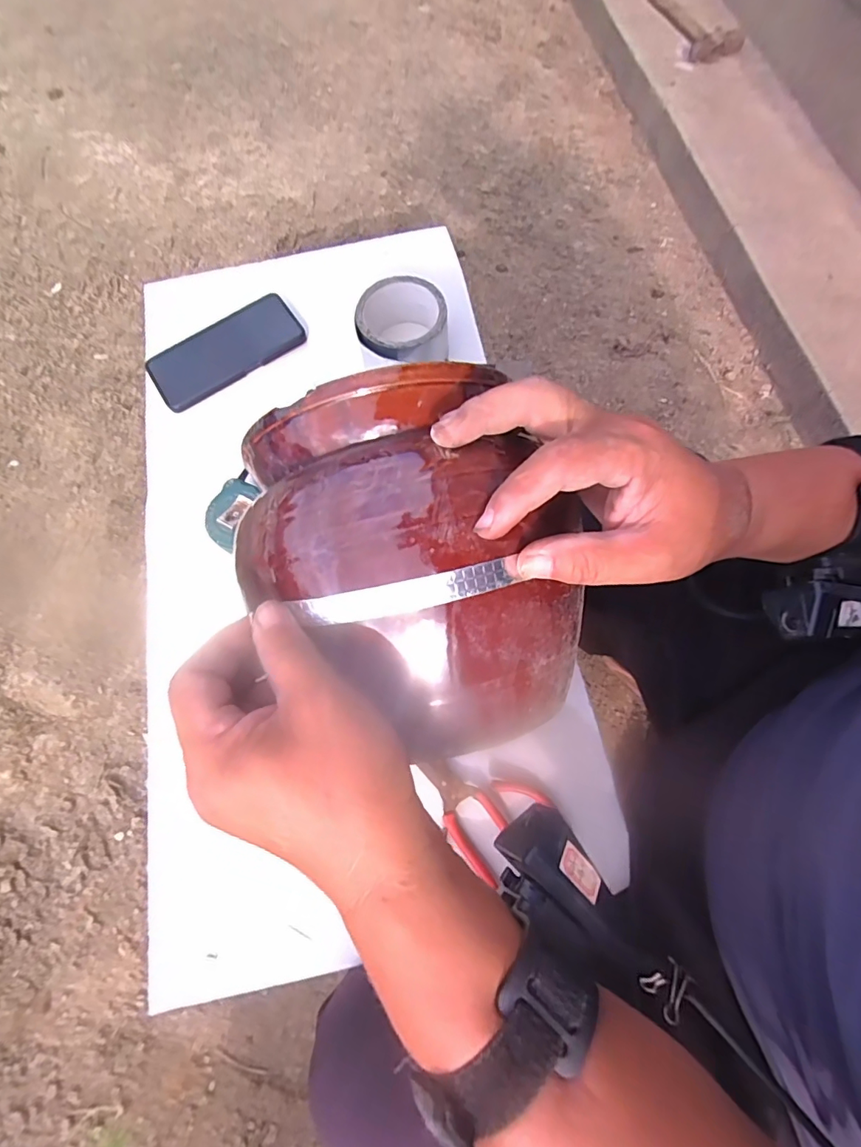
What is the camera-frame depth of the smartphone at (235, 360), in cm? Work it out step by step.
Opposite edges: (157, 390), (295, 314)
Real size across the line of sight: about 17.2 cm
Size in pixels = sqrt((295 - 157)^2 + (390 - 314)^2) = 158 px
Focal length: about 490 px
Distance = focal length * real size / size in pixels = 490 * 17.2 / 158 = 53.3 cm
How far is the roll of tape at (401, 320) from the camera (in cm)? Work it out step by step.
Opposite edges: (354, 320), (447, 320)
Real size across the line of sight: about 9.5 cm
Size in pixels = 447 - 354 = 93 px
Distance = focal length * real size / size in pixels = 490 * 9.5 / 93 = 50.1 cm
